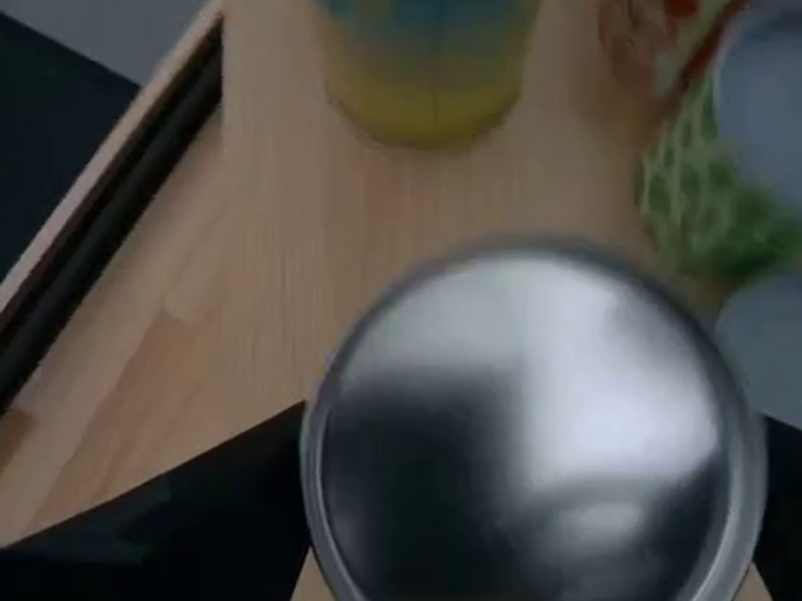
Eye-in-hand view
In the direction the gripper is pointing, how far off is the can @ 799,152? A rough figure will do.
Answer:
The can @ 799,152 is 6 cm ahead.
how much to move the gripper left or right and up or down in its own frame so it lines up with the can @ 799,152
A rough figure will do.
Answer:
The gripper should go 7 cm to the right and 5 cm up.
